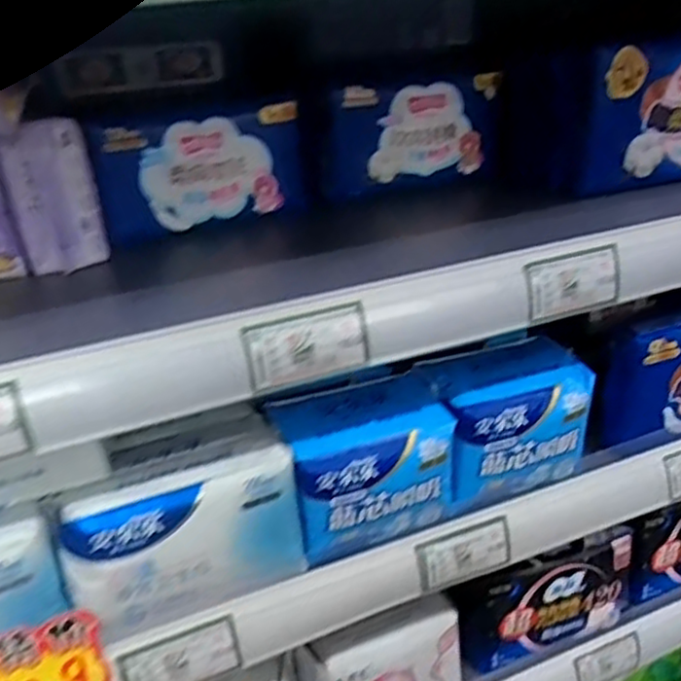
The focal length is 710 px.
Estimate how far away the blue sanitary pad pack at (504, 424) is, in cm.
48.3
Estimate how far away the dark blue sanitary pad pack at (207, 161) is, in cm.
48.9
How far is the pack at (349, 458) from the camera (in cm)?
45.0
